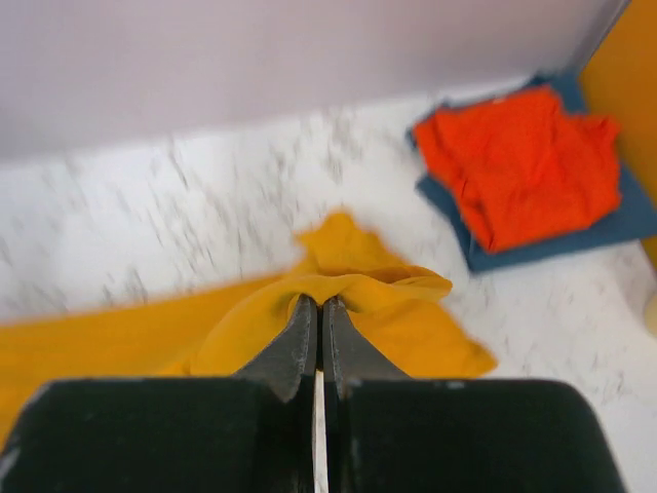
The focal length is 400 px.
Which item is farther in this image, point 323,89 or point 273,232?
point 323,89

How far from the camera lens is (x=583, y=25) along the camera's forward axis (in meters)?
0.56

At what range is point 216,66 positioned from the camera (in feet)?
1.76

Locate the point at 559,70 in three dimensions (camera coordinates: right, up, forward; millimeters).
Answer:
(366, 278, 623)

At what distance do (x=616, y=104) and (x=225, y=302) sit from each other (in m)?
0.57

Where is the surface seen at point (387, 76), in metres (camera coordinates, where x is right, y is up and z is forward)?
(0.090, 0.252, 0.590)

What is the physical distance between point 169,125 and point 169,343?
0.34 metres

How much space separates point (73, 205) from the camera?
0.61 meters

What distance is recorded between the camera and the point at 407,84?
0.61 metres

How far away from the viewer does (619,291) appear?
485 mm

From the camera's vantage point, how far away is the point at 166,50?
1.661ft

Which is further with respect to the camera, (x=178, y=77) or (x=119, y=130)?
(x=119, y=130)

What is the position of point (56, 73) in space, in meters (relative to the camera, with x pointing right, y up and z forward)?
(-0.350, 0.226, 0.515)

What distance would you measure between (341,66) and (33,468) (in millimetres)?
601

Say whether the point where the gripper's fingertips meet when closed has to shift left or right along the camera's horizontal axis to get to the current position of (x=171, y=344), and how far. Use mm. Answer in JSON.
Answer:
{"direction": "left", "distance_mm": 182}

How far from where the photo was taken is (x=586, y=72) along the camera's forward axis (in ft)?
1.86

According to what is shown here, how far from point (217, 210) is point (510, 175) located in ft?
1.31

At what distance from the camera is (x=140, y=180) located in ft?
2.02

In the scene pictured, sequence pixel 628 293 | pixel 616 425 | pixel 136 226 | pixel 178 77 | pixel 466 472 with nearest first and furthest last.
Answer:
pixel 466 472 → pixel 616 425 → pixel 628 293 → pixel 178 77 → pixel 136 226

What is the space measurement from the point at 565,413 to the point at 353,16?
1.824ft

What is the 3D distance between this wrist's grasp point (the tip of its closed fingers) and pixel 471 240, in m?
0.39

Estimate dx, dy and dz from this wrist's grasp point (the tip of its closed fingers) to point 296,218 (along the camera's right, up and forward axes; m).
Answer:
(-0.041, 0.062, 0.417)

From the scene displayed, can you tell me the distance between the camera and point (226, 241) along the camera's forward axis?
0.56 m

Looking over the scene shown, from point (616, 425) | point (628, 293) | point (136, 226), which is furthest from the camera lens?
point (136, 226)

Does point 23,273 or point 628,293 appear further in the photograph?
point 23,273

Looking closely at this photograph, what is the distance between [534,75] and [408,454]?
0.73 meters

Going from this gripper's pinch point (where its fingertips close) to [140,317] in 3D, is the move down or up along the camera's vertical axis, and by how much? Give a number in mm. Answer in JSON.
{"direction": "down", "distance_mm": 67}
